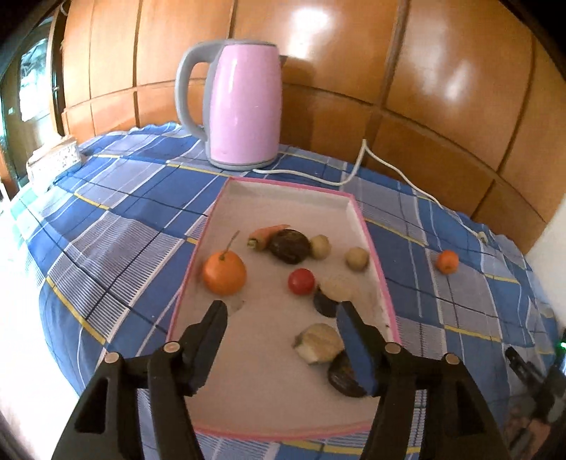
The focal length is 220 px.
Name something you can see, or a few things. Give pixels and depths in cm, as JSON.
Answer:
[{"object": "dark round fruit", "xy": [290, 246], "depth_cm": 22.0}, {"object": "pink kettle", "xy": [244, 106], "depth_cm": 28.8}, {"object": "stem", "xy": [222, 256], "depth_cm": 18.0}, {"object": "small carrot", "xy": [265, 235], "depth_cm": 22.9}, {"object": "pink-rimmed tray", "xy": [377, 269], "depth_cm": 20.9}, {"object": "dark-skinned slice", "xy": [333, 295], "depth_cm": 17.8}]

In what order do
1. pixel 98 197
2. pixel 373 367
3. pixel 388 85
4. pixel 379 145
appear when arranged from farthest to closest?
1. pixel 379 145
2. pixel 388 85
3. pixel 98 197
4. pixel 373 367

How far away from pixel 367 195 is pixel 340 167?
10.0cm

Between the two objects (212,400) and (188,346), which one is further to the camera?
(212,400)

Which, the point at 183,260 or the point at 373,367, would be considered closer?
the point at 373,367

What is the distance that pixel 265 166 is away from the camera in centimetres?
37.7

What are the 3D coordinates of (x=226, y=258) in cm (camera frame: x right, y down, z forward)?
(-4.7, 1.0, 18.1)

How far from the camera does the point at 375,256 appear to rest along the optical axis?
221 mm

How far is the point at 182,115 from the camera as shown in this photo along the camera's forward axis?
282mm

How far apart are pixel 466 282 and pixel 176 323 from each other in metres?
0.41

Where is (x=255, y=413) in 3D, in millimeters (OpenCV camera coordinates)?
(-19, 123, 125)

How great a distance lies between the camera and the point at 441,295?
23.9cm

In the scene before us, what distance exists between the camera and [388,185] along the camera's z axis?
0.41 meters

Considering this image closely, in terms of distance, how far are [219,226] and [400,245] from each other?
258 mm

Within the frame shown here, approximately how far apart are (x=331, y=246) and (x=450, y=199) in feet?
1.45

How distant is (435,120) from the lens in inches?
13.09

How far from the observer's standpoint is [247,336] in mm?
169

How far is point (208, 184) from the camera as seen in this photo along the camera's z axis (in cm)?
32.3
